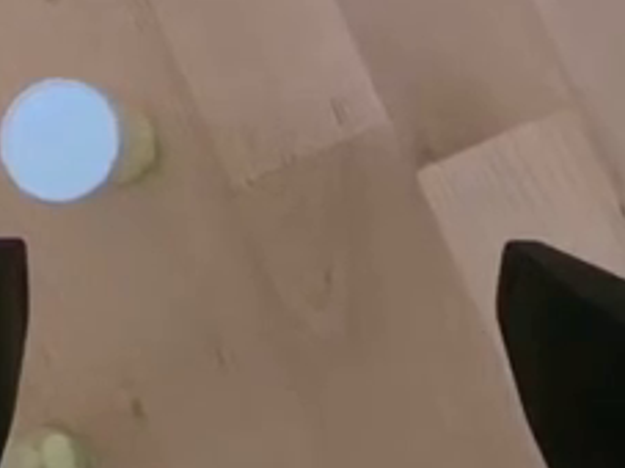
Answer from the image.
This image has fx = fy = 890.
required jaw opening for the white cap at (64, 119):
2.6 cm
